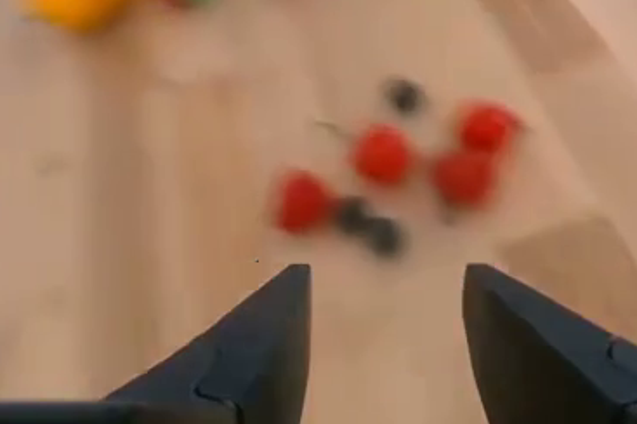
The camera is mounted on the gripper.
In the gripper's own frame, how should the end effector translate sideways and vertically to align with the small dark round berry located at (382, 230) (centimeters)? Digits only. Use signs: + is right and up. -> [0.4, -3.6]
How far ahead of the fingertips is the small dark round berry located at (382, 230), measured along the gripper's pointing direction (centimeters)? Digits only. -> 10.9
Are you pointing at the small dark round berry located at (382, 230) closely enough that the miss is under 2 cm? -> No.
